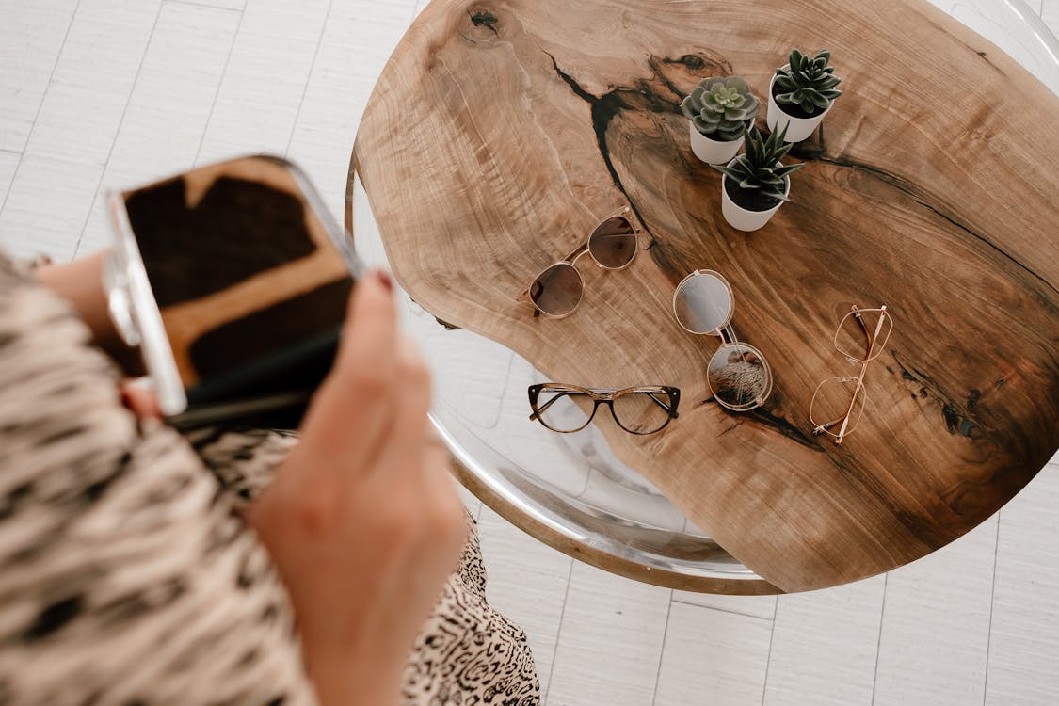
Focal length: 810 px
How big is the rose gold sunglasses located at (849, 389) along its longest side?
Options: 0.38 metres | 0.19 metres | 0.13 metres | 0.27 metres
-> 0.13 metres
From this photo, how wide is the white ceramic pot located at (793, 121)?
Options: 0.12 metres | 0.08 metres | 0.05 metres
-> 0.05 metres
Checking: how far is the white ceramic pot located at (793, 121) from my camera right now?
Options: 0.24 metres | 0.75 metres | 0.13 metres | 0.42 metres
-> 0.75 metres
